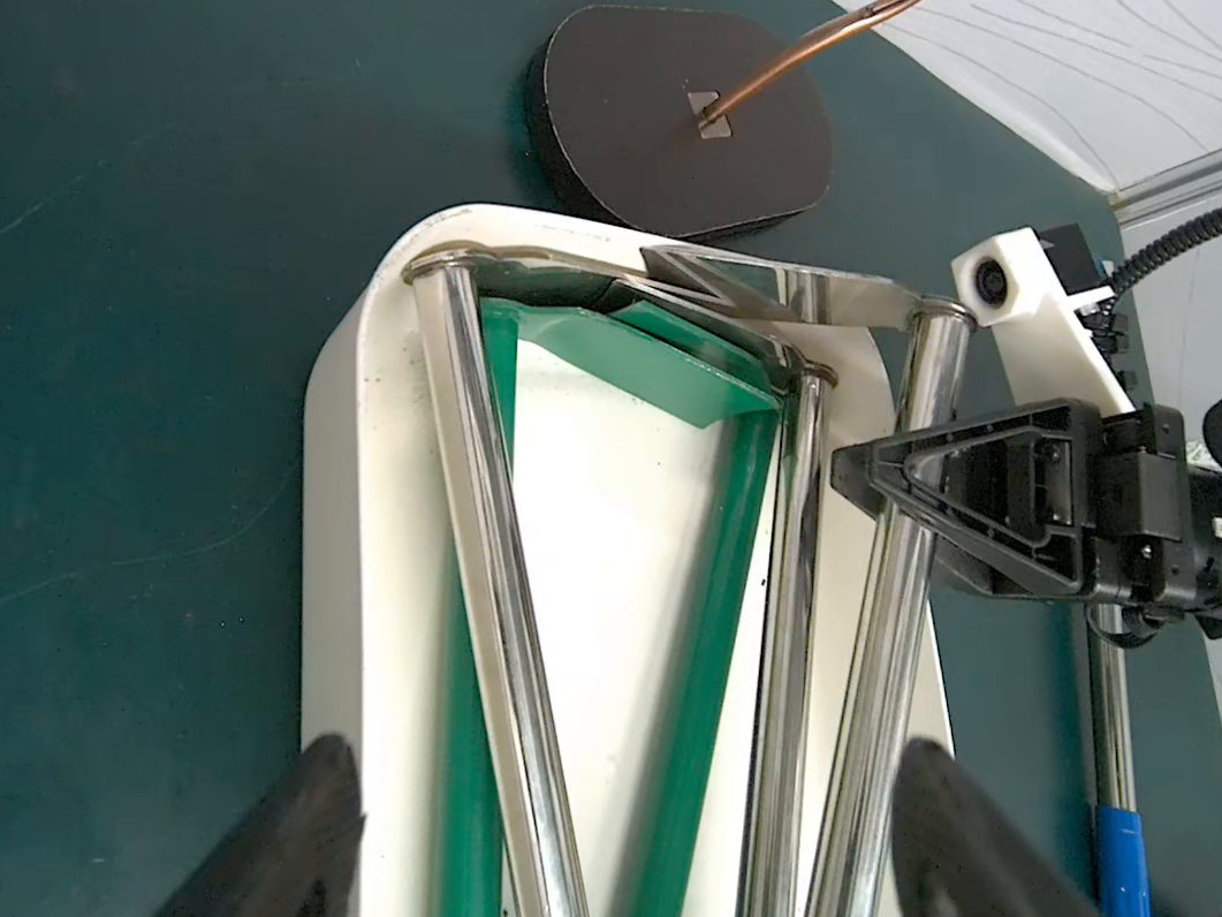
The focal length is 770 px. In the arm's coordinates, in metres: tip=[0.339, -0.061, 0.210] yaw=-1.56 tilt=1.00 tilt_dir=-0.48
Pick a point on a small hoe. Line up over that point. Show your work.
Small hoe: at (872, 660)
Going straight down, the gripper lands at: (254, 712)
Error right in the image ≈ 0.167 m
Error up in the image ≈ 0.014 m
Image right, in the arm's axes = (cos(yaw), sin(yaw)) = (cos(-1.56), sin(-1.56)) = (0.011, -1.000)
Image up, in the arm's axes = (-sin(yaw), cos(yaw)) = (1.000, 0.011)
Move = error right × image right + error up × image up = 0.167 × (0.011, -1.000) + 0.014 × (1.000, 0.011) = (0.016, -0.167) m
New position = tip + move = (0.339, -0.061) + (0.016, -0.167) = (0.355, -0.228) m
Distance to move = √(0.016² + (-0.167)²) = 0.168 m
Already lined up (within 0.02 m)? 0.168 ≥ 0.02, so no
